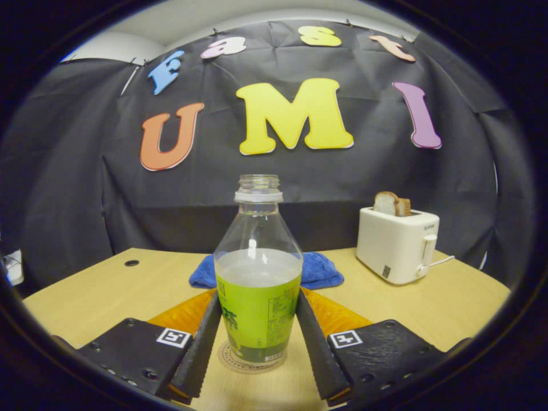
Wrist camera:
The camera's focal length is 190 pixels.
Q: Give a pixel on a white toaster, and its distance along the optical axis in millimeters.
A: (397, 242), 298 millimetres
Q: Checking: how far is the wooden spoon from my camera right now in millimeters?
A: I'd need a view that shows the wooden spoon, and this one doesn't.
